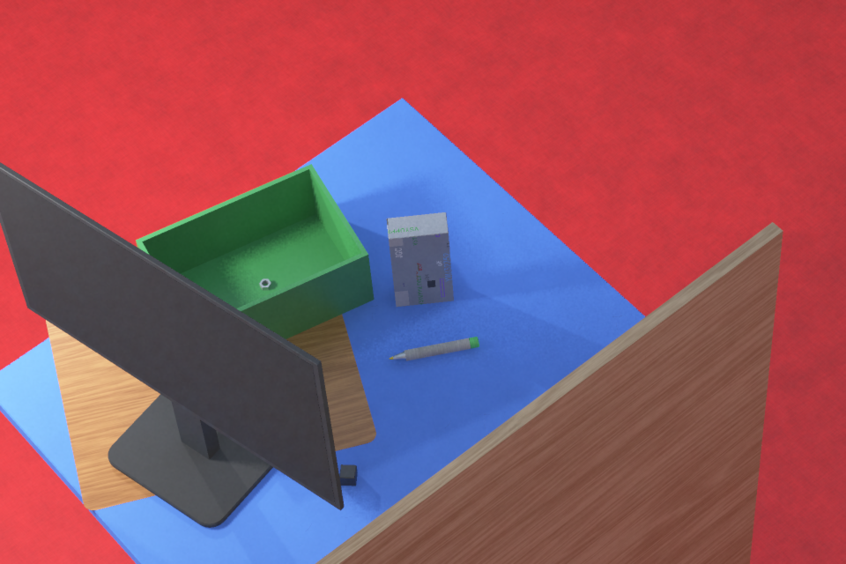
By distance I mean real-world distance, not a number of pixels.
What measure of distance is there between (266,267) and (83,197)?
1215mm

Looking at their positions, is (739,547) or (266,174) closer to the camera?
(739,547)

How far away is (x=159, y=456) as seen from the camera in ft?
12.488

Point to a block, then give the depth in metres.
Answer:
[348, 475], 3.753 metres

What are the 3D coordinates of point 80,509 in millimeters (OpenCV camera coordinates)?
(-632, 421, 4707)

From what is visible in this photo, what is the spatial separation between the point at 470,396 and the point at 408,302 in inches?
7.62

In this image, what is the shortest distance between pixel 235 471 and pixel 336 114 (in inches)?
61.73

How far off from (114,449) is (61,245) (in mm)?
408

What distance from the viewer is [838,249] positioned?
4.952m

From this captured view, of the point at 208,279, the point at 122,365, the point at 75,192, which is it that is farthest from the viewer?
the point at 75,192

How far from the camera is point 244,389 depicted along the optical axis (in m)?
3.487

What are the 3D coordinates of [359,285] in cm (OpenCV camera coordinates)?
(-9.8, 0.5, 391.3)

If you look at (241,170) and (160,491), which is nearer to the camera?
(160,491)

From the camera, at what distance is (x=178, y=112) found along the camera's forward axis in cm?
524.5

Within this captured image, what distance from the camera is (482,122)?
518.5 cm

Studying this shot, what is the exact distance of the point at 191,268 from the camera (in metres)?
4.011

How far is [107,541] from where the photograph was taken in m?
4.665

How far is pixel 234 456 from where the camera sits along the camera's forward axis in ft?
12.464

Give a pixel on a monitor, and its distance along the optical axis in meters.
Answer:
[182,352], 3.538 meters
